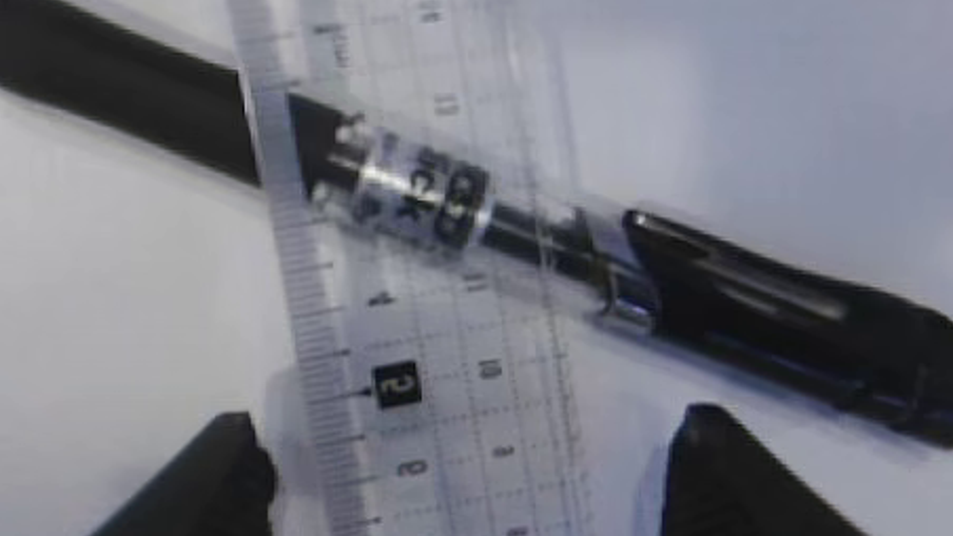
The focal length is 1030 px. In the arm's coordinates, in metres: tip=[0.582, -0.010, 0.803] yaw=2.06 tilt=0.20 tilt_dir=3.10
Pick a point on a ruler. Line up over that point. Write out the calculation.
Ruler: at (372, 9)
Going straight down, the gripper lands at: (459, 425)
Error right in the image ≈ -0.009 m
Error up in the image ≈ 0.049 m
Image right, in the arm's axes = (cos(yaw), sin(yaw)) = (cos(2.06), sin(2.06)) = (-0.470, 0.883)
Image up, in the arm's axes = (-sin(yaw), cos(yaw)) = (-0.883, -0.470)
Move = error right × image right + error up × image up = -0.009 × (-0.470, 0.883) + 0.049 × (-0.883, -0.470) = (-0.039, -0.031) m
Target = tip + move = (0.582, -0.010) + (-0.039, -0.031) = (0.543, -0.041) m
Distance to move = √((-0.039)² + (-0.031)²) = 0.050 m
Lined up already (within 0.02 m)? 0.050 ≥ 0.02, so no
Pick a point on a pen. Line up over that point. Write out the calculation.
Pen: at (869, 351)
Going straight down, the gripper lands at: (459, 425)
Error right in the image ≈ 0.051 m
Error up in the image ≈ 0.008 m
Image right, in the arm's axes = (cos(yaw), sin(yaw)) = (cos(2.06), sin(2.06)) = (-0.470, 0.883)
Image up, in the arm's axes = (-sin(yaw), cos(yaw)) = (-0.883, -0.470)
Move = error right × image right + error up × image up = 0.051 × (-0.470, 0.883) + 0.008 × (-0.883, -0.470) = (-0.031, 0.041) m
Target = tip + move = (0.582, -0.010) + (-0.031, 0.041) = (0.551, 0.031) m
Distance to move = √((-0.031)² + 0.041²) = 0.051 m
Lined up already (within 0.02 m)? 0.051 ≥ 0.02, so no
